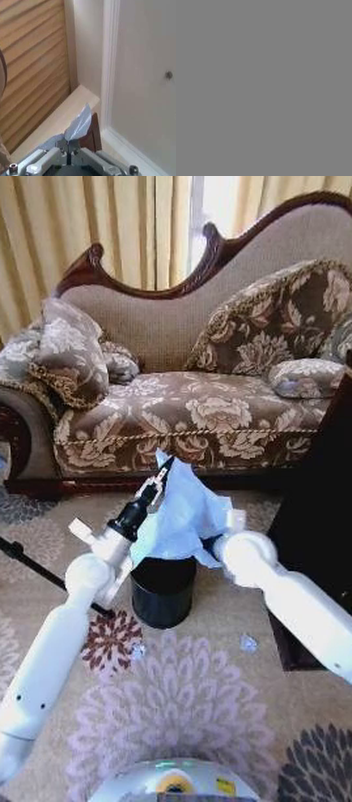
Is the spot at x=141, y=42 located more distant from the camera compared to the spot at x=49, y=24? Format: JSON
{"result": false}
Which is the more faraway one, the spot at x=127, y=16 or the spot at x=51, y=80? Format: JSON
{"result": "spot at x=51, y=80"}
Guess how far the spot at x=63, y=43 is from the lens. (Unit: feet) Roughly is fine. Format: JSON
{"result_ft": 10}
Give the depth of the spot at x=167, y=41 relative to the camera. (Unit: feet) Roughly is fine. Format: JSON
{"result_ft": 7}
Please tell me the depth of the spot at x=38, y=2 as seen from the camera. (Unit: feet) Roughly is fine. Format: JSON
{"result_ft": 8}
